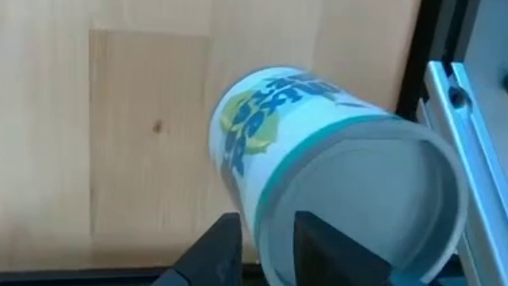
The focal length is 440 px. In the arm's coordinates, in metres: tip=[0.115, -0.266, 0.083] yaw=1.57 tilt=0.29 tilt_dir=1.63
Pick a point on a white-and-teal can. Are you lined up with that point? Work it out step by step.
White-and-teal can: pixel (315, 153)
Where the gripper would land: (183, 132)
Offset right in the image ~ 0.020 m
Offset up in the image ~ 0.015 m, ignoring height (the point only appears below the landing spot because of the viewpoint)
Image right, in the arm's axes = (cos(yaw), sin(yaw)) = (cos(1.57), sin(1.57)) = (0.001, 1.000)
Image up, in the arm's axes = (-sin(yaw), cos(yaw)) = (-1.000, 0.001)
Move = offset right * image right + offset up * image up = 0.020 * (0.001, 1.000) + 0.015 * (-1.000, 0.001) = (-0.015, 0.020) m
Target = tip + move = (0.115, -0.266) + (-0.015, 0.020) = (0.100, -0.246) m
Length of the move = sqrt((-0.015)**2 + 0.020**2) = 0.025 m
Lined up (within 0.02 m)? 0.025 >= 0.02, so no
